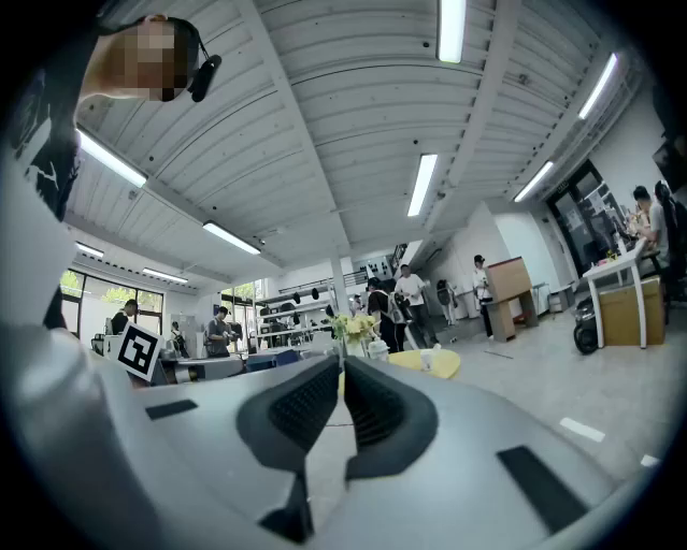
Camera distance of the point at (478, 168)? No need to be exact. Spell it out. Two hundred centimetres
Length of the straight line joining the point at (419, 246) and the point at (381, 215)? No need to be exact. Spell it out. One hundred eighty-six centimetres
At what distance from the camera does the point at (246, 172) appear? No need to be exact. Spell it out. One hundred sixty-five centimetres
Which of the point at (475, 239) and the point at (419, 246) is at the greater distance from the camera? The point at (419, 246)
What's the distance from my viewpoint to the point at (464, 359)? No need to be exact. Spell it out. Two hundred one centimetres
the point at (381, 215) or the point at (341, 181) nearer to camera The point at (341, 181)
